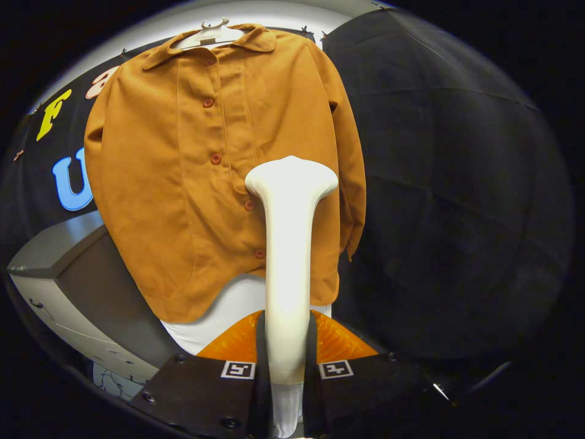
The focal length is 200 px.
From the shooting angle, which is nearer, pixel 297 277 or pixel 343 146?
pixel 297 277

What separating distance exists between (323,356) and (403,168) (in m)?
0.62

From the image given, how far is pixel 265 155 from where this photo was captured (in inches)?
11.03

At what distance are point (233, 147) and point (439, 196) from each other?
51.6cm

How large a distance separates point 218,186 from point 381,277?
2.245ft

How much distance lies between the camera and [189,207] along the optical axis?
26.2 cm

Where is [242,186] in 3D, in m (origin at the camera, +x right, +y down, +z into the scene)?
(-0.072, -0.055, 0.278)

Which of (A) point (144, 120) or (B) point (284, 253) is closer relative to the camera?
(B) point (284, 253)

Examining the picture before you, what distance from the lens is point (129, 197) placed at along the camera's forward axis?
0.22 metres

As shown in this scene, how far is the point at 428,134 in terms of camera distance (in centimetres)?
41.1

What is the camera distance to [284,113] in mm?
267

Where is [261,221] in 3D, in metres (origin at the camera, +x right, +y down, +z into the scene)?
(-0.046, 0.003, 0.294)

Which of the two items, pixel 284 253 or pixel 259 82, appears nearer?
pixel 284 253

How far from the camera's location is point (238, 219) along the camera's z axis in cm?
28.5

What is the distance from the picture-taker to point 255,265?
30.1cm

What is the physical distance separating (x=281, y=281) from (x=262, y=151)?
0.23 m

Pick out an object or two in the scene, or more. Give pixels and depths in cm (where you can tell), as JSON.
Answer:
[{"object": "white garment steamer", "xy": [289, 243], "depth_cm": 13.3}, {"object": "black cloth wall", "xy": [443, 183], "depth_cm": 41.4}, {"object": "orange-brown shirt", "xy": [198, 183], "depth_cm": 26.1}, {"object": "pale hanger", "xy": [211, 34]}]

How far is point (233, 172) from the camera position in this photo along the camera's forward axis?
0.27 metres
